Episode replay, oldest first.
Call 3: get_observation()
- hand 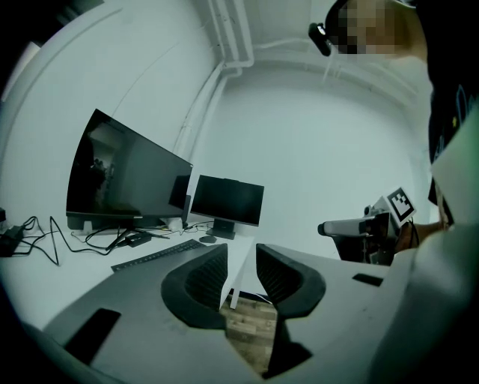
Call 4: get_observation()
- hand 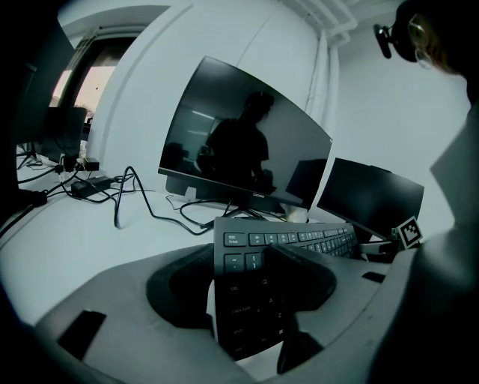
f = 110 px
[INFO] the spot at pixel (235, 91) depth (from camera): 25.6cm
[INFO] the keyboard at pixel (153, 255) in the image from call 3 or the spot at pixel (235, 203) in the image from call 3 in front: the keyboard at pixel (153, 255) in the image from call 3
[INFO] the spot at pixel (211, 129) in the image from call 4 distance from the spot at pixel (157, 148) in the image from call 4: 29.4cm
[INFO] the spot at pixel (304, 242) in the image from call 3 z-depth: 97.6cm
